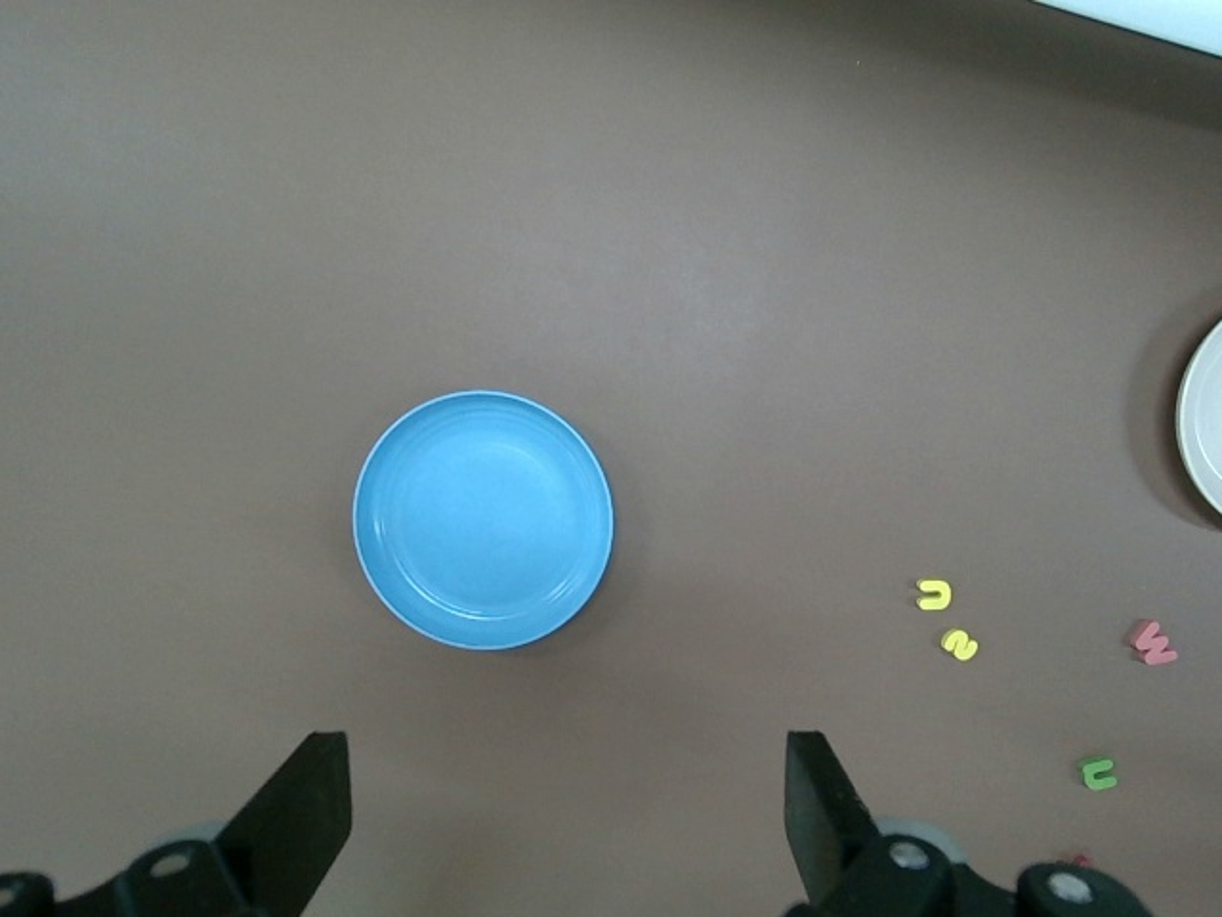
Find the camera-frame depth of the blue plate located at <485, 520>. Close to 58.0 cm.
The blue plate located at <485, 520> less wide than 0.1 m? no
